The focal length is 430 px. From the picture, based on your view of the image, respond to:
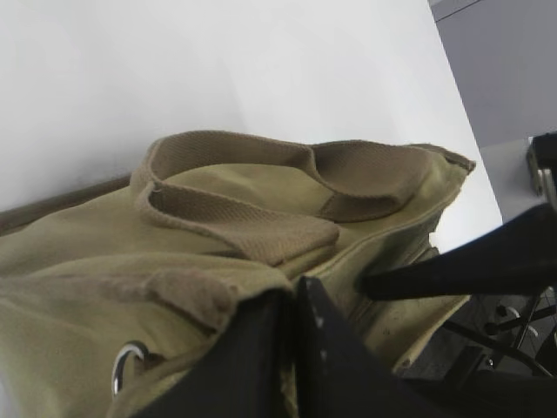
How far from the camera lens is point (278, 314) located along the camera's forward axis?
9.8cm

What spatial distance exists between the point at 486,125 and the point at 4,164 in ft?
2.774

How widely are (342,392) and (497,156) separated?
915 mm

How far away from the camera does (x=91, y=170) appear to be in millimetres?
227

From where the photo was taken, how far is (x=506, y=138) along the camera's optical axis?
837 mm

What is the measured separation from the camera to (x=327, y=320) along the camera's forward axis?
92mm

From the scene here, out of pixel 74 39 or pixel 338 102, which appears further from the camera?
pixel 338 102

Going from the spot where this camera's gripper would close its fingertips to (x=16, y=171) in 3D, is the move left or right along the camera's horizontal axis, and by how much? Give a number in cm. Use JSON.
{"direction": "left", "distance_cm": 12.7}

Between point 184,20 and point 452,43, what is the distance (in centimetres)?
65.3

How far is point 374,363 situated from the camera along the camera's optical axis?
77mm

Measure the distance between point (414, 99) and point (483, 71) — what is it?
397mm

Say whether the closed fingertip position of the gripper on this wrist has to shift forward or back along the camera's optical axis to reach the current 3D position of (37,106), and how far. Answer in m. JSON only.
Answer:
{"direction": "forward", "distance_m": 0.097}

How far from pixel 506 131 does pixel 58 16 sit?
814 millimetres

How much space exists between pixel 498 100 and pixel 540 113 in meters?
0.074

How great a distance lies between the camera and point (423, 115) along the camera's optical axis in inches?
19.29

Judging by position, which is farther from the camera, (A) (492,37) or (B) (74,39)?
(A) (492,37)

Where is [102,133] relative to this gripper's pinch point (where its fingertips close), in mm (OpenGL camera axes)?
(-99, 69, -115)

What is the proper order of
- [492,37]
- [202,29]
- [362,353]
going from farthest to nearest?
[492,37] > [202,29] > [362,353]

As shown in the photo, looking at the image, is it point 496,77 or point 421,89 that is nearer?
point 421,89

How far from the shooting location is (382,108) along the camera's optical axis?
0.436m

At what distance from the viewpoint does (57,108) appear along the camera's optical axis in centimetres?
22.2

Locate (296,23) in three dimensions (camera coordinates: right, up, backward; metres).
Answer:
(0.015, 0.146, -0.369)

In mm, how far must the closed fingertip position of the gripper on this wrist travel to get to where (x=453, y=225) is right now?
437

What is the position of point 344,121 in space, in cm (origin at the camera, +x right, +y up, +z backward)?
(5.9, 6.6, -38.8)

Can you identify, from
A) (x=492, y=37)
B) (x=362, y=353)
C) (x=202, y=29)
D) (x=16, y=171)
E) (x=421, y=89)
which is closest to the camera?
(x=362, y=353)

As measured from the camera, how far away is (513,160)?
2.803ft

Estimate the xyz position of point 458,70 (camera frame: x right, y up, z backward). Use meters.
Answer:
(0.339, 0.234, -0.815)
